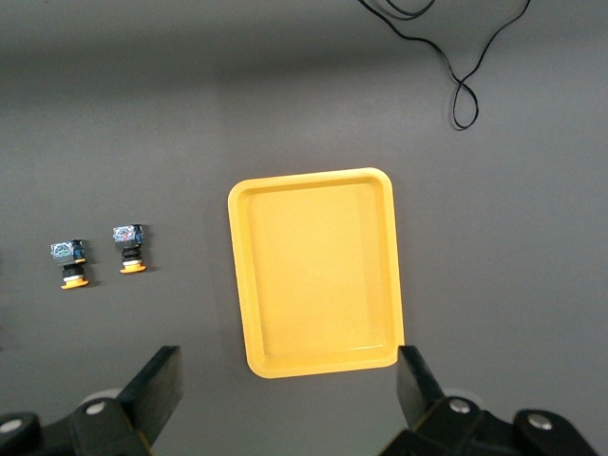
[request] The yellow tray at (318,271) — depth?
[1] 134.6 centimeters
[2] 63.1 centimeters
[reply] [2] 63.1 centimeters
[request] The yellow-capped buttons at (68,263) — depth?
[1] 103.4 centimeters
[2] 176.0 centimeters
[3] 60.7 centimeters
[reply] [3] 60.7 centimeters
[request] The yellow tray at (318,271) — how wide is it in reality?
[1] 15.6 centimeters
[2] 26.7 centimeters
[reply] [2] 26.7 centimeters
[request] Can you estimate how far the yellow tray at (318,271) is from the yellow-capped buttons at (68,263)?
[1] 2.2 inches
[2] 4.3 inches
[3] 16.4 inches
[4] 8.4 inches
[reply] [3] 16.4 inches
